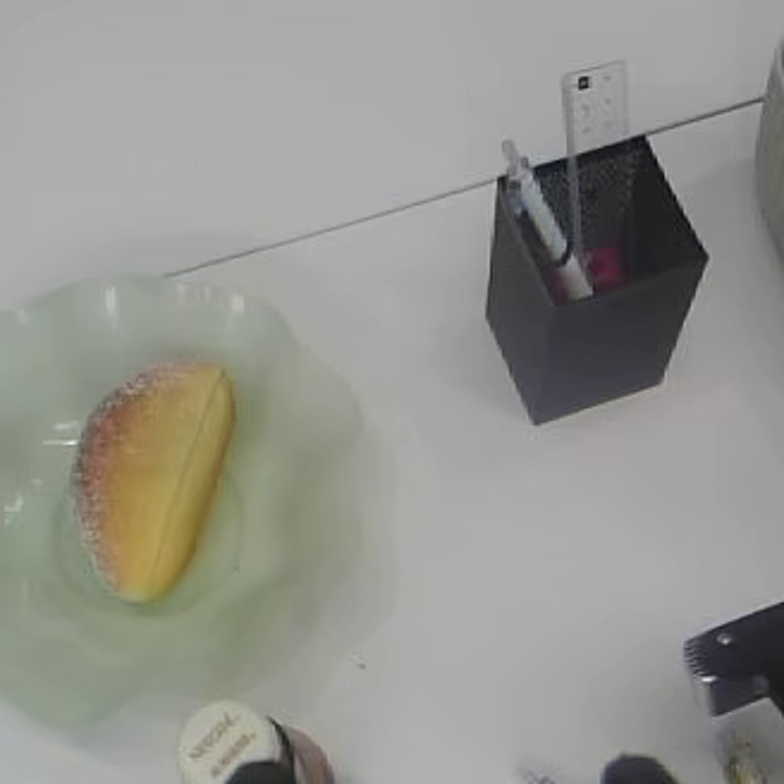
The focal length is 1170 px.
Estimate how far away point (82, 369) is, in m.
0.57
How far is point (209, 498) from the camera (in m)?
0.55
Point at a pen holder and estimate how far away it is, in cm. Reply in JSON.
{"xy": [577, 352], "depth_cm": 53.7}
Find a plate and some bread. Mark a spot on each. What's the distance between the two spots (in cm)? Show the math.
Plate: pixel (3, 598), depth ≈ 53.9 cm
Bread: pixel (156, 441), depth ≈ 52.4 cm
Offset in the image plane ≈ 10.2 cm
Depth offset = 53.9 − 52.4 = 1.5 cm
Total distance = √(offset in the image plane² + depth offset²) = √(10.2² + 1.5²) = 10.3 cm
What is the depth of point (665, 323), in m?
0.54
